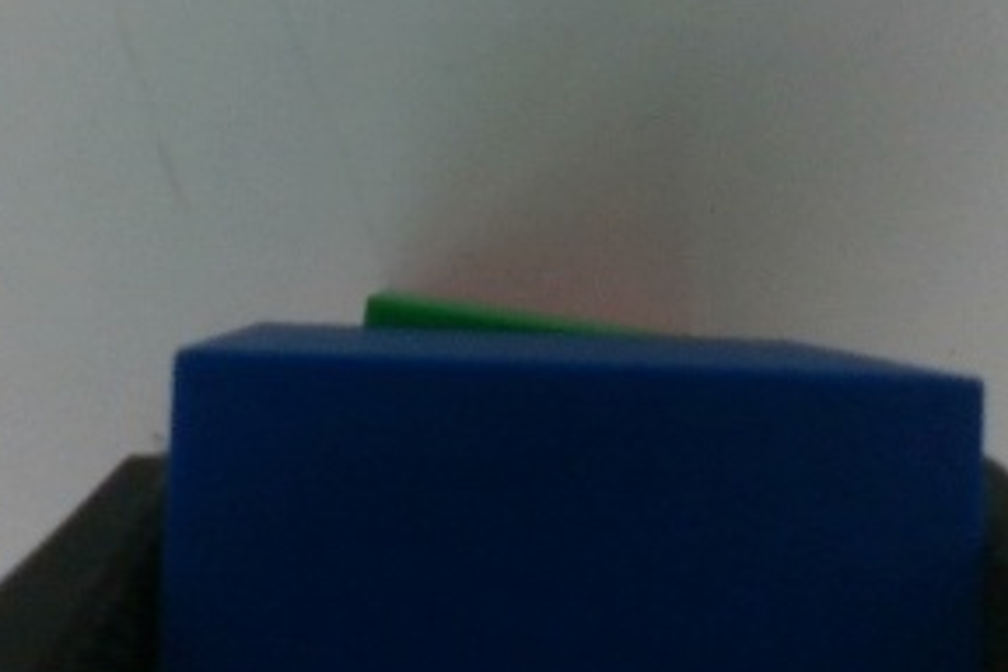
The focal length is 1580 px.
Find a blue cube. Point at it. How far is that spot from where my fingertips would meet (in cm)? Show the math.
Where the fingertips would meet: pixel (540, 590), depth ≈ 11.9 cm
Blue cube: pixel (572, 568), depth ≈ 10.5 cm
Forward = object depth - fingertip depth = 10.5 - 11.9 = -1.4 cm
Right of the fingertips ≈ 0.1 cm
Down from the fingertips ≈ -0.5 cm
Total distance = √(forward² + right² + down²) = √((-1.4)² + 0.1² + (-0.5)²) = 1.5 cm
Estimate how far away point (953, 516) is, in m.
0.106
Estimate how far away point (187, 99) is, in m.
0.252
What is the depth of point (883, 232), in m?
0.256
